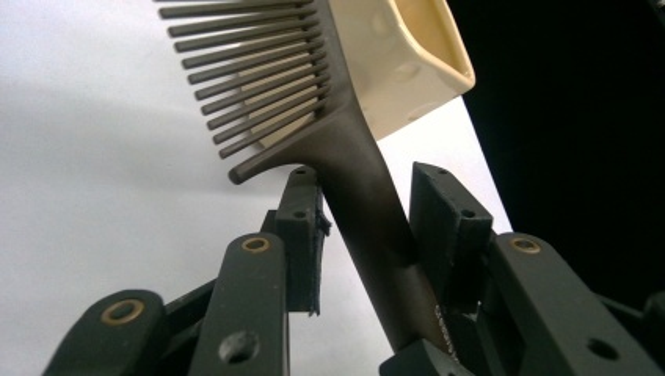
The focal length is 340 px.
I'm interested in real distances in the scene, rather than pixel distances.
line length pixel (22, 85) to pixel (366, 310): 20.9cm.
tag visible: No.
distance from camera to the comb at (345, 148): 9.5cm.
